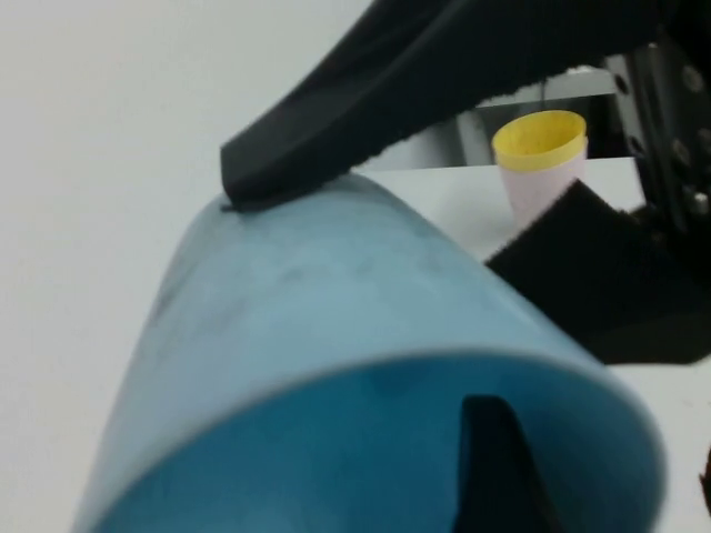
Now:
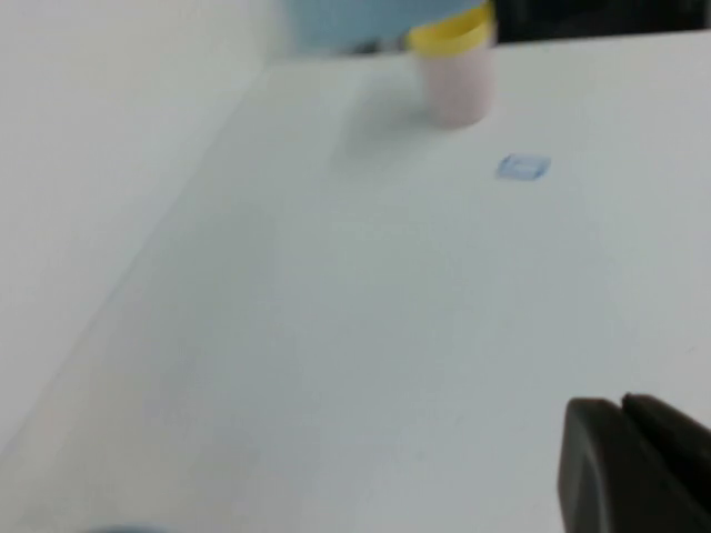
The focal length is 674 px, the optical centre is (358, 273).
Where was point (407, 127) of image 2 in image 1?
[493, 237]
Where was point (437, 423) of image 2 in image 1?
out of view
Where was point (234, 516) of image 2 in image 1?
out of view
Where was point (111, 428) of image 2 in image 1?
out of view
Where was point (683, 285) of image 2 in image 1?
out of view
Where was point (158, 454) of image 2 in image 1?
out of view
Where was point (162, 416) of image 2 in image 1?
out of view
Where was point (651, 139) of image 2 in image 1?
out of view
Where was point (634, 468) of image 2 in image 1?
on the gripper
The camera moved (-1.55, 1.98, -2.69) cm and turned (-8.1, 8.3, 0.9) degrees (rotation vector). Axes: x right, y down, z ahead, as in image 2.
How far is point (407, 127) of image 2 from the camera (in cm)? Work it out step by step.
Same point in image 1: (493, 237)
Lens distortion: small
Without the rotation = (493, 237) rotated by (8.1, -8.3, -0.9) degrees = (394, 140)
Shift in x = 394 - 407 = -13 px
Pixels from centre = 394 - 358 = 36 px
Depth = (focal length * move right - pixels from centre * move ahead) / shift = (674 * (-1.55) - 36 * (-2.69)) / (-13) = (-1044.7 - (-96.84)) / (-13) = -947.86 / (-13) = 72.9 cm
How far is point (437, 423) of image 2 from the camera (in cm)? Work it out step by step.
Same point in image 1: out of view, so can't triangulate
Estimated depth ≈ 47.0 cm
